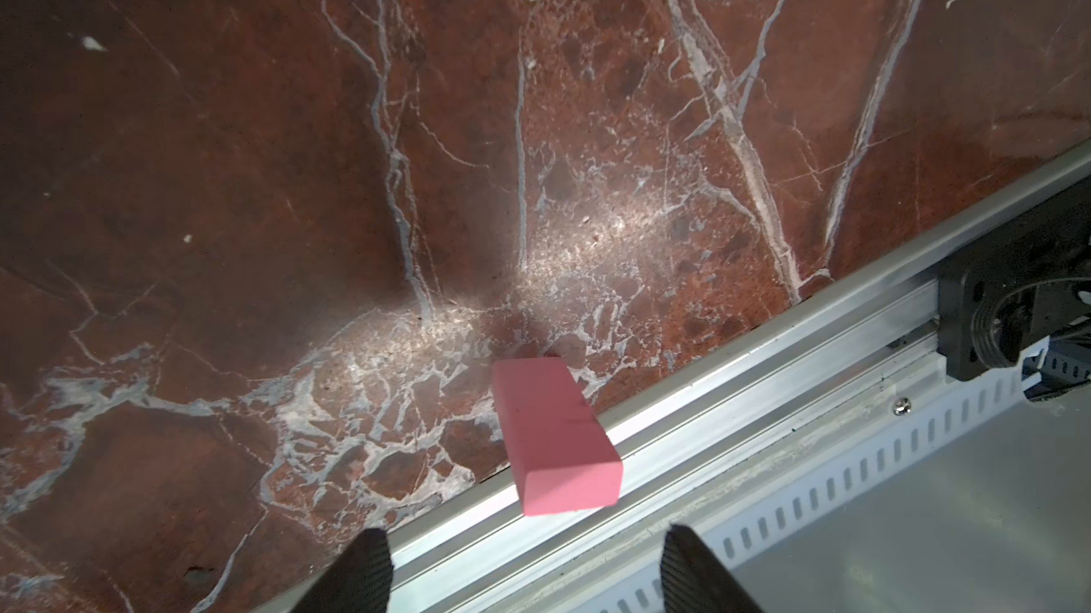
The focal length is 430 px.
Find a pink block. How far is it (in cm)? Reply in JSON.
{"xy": [564, 459], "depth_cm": 11.9}
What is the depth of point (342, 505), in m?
0.17
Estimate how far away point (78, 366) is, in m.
0.14
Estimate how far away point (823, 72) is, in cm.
15.7
